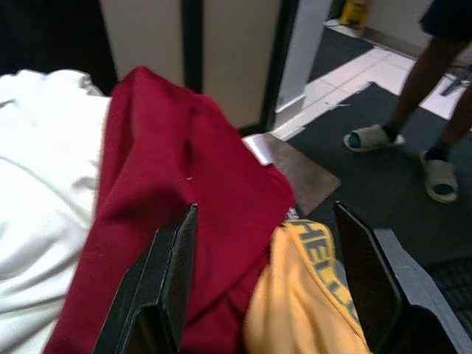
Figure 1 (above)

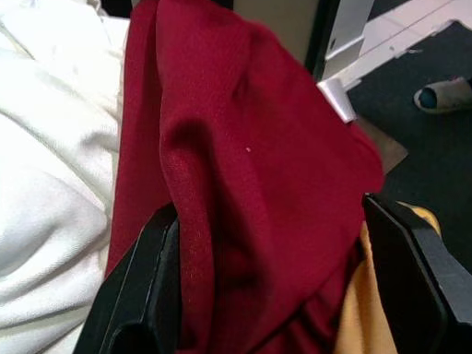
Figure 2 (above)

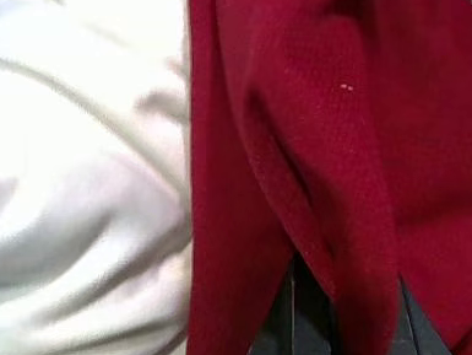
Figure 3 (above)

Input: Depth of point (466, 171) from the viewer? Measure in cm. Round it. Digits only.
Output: 12
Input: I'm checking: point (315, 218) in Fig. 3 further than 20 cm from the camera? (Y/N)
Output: N
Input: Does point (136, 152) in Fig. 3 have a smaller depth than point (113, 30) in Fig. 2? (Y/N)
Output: Y
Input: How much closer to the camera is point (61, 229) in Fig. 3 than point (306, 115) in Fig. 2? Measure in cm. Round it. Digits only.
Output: 6
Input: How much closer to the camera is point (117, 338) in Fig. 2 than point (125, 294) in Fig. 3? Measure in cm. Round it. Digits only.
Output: 4
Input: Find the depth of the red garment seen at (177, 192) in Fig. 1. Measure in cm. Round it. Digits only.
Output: 14
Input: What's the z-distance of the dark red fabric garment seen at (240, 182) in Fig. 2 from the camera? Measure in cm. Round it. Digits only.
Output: 10
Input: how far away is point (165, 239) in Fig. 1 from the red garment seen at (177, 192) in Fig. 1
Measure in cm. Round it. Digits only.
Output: 5
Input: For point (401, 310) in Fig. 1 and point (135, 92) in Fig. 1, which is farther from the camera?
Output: point (135, 92) in Fig. 1
